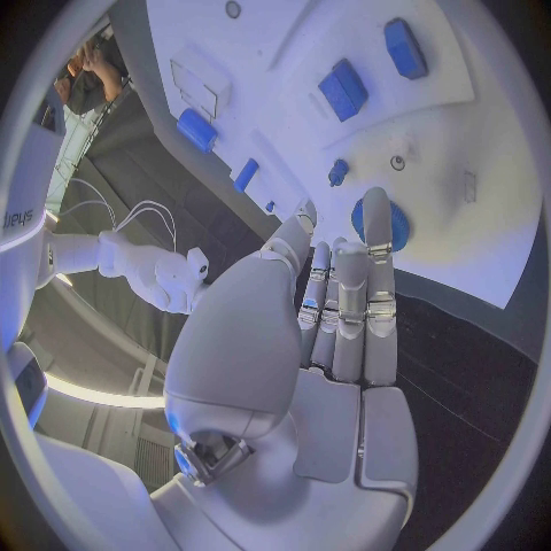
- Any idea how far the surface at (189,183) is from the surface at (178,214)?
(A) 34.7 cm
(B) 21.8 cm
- B
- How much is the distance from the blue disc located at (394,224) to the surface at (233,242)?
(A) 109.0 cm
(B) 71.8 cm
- A
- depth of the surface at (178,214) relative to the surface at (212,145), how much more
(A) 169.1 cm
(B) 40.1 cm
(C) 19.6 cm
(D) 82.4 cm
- D
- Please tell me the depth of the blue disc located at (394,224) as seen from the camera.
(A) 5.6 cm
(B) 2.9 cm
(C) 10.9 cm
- C
